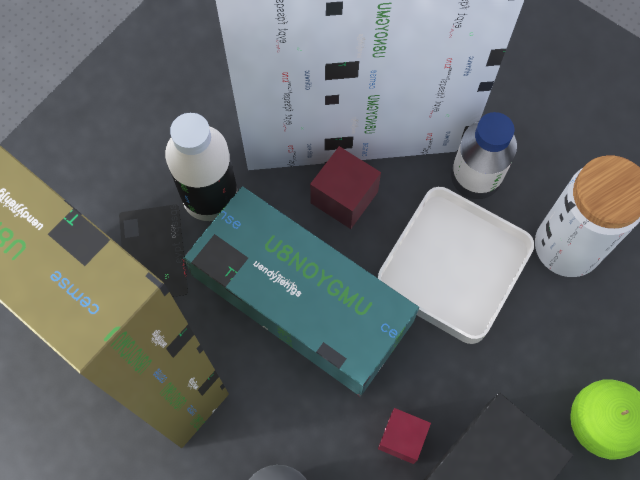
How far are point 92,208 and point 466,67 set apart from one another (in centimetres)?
35.6

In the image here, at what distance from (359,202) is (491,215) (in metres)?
0.119

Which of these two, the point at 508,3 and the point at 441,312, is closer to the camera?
the point at 508,3

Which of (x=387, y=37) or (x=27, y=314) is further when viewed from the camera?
(x=387, y=37)

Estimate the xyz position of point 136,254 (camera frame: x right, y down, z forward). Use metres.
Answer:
(-0.163, 0.013, 0.770)

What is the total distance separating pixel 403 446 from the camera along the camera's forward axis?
2.244 feet

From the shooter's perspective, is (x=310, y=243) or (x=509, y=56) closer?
(x=310, y=243)

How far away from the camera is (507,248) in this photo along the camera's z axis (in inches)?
30.29

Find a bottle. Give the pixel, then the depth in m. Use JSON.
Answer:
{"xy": [200, 166], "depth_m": 0.687}

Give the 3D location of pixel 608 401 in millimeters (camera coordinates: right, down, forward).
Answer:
(223, 125, 672)

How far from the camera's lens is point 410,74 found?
26.10 inches

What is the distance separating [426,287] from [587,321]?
0.141 metres

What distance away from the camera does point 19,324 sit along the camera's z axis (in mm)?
750

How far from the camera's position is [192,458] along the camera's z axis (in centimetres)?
71.2

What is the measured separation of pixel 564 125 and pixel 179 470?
465 mm

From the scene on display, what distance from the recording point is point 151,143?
80.8 centimetres

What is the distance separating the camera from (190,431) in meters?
0.698

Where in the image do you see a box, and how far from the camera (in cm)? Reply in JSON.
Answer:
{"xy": [301, 290], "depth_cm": 70.7}

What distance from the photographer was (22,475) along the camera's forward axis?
707 millimetres
